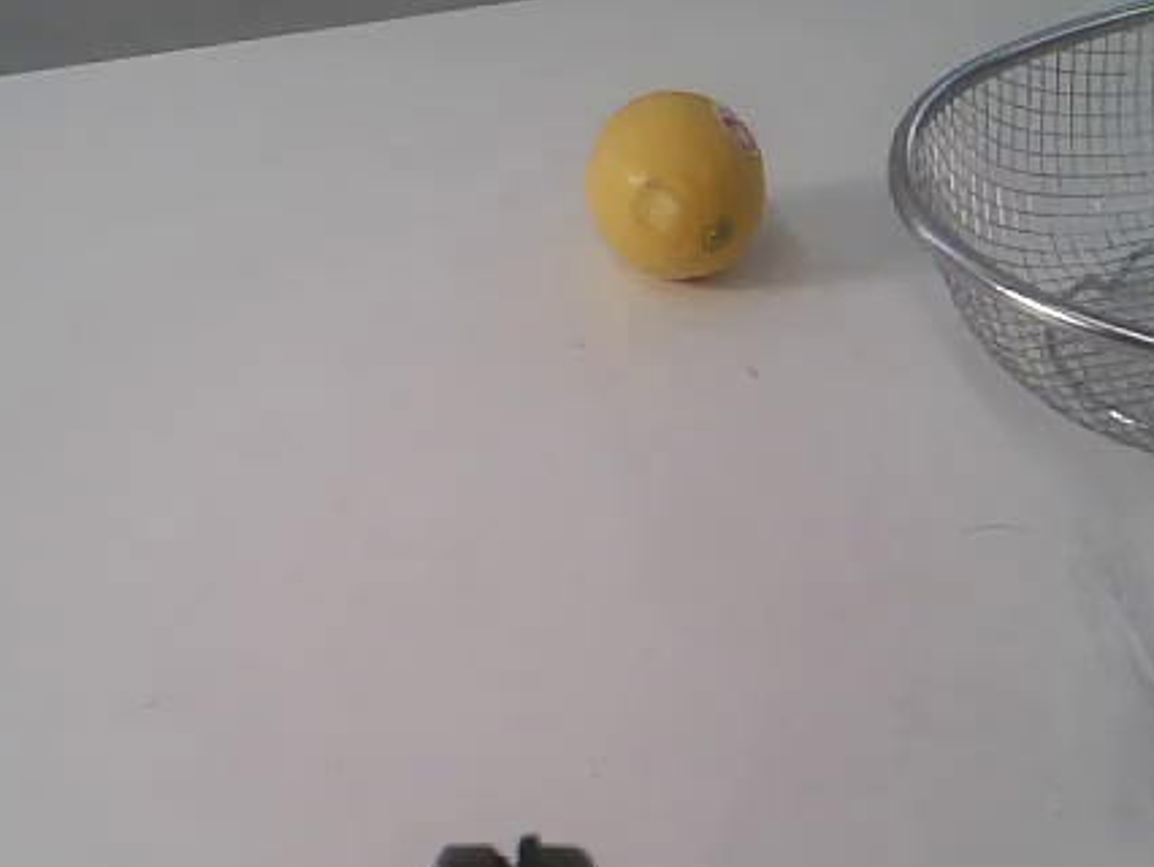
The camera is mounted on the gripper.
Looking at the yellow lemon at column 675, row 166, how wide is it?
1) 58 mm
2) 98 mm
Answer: 1
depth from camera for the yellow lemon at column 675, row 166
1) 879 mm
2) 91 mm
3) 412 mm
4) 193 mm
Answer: 3
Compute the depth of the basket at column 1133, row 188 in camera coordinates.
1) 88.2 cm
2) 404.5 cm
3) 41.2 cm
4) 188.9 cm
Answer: 3
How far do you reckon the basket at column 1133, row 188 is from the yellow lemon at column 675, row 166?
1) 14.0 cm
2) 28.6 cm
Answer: 1
